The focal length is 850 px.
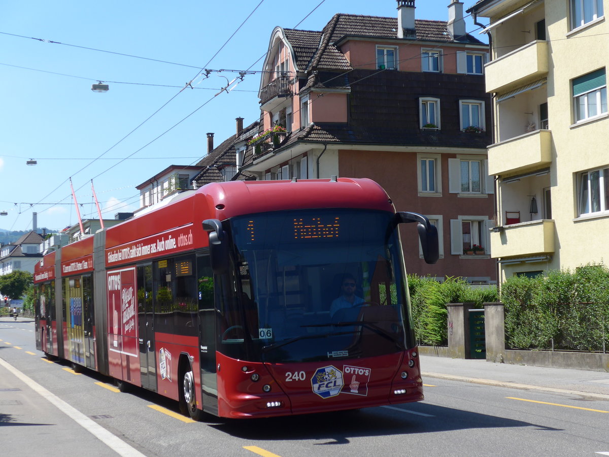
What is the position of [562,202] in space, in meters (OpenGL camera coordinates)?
(8.00, 0.81, -26.42)

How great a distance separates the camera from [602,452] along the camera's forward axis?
27.3ft

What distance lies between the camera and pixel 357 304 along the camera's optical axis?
32.2ft

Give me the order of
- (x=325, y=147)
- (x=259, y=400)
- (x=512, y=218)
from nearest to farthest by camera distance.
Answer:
(x=259, y=400) → (x=512, y=218) → (x=325, y=147)

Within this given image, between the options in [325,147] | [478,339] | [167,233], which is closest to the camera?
[167,233]

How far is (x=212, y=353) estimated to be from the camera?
33.5 ft

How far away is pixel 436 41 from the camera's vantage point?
44.6 metres

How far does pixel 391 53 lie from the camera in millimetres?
43531

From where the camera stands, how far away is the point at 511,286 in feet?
73.0

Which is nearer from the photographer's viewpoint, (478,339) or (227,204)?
(227,204)

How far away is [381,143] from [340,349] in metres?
32.7

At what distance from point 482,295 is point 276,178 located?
22.4 metres

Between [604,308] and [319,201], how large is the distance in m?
11.0

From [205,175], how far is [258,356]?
54.4 metres

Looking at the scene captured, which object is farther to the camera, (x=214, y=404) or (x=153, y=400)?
(x=153, y=400)

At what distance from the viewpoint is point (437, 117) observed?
144 ft

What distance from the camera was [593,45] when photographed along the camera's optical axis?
24.8 meters

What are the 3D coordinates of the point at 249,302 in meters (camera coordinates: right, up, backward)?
(-0.61, -0.83, -9.57)

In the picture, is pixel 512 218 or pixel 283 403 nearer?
pixel 283 403

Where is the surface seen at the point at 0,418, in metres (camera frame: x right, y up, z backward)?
(-4.51, -2.82, -12.66)

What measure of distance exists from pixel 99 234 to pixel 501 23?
17164 mm

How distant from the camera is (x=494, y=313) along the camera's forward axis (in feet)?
73.8

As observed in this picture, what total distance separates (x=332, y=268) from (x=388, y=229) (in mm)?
966
